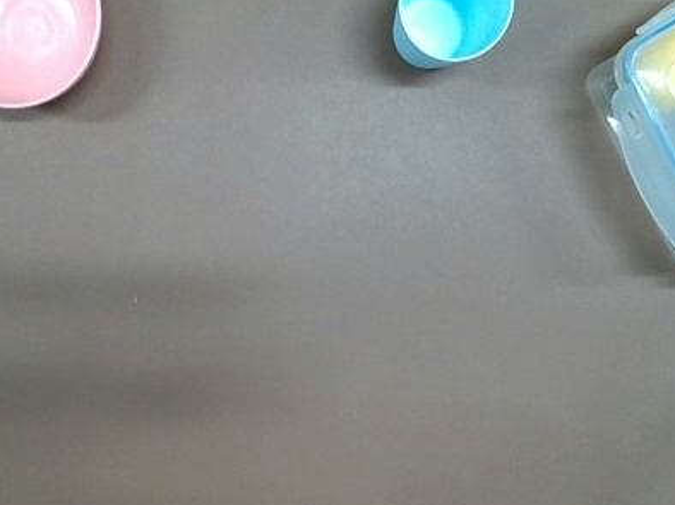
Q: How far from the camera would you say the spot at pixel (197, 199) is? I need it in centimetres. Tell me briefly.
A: Roughly 54 cm from the viewpoint.
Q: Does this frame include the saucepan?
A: no
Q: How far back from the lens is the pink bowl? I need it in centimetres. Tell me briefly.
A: 49 cm from the camera.
